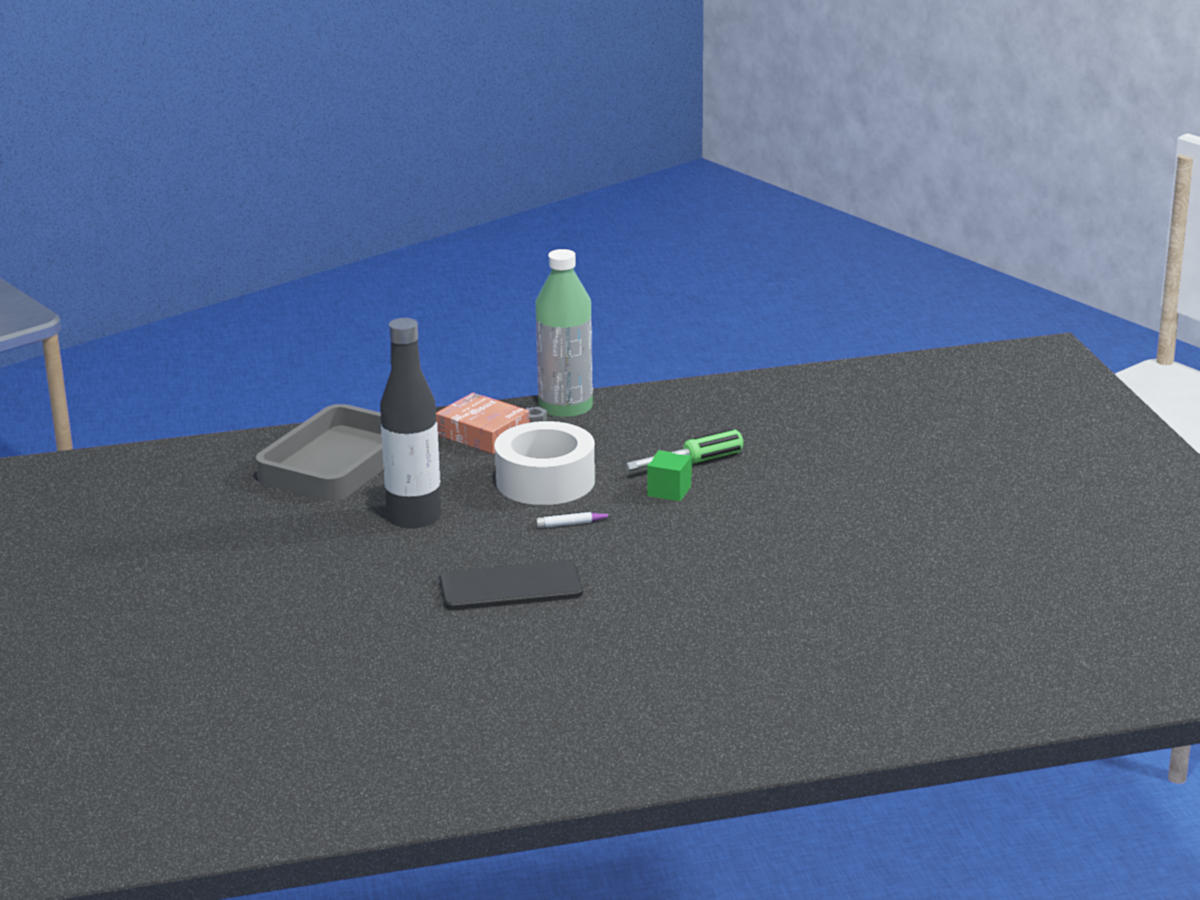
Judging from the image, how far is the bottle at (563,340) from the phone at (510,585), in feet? 1.4 feet
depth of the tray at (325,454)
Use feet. 8.7 feet
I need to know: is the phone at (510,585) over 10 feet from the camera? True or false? false
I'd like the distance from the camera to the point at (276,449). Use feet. 8.6 feet
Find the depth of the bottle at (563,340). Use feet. 8.9 feet
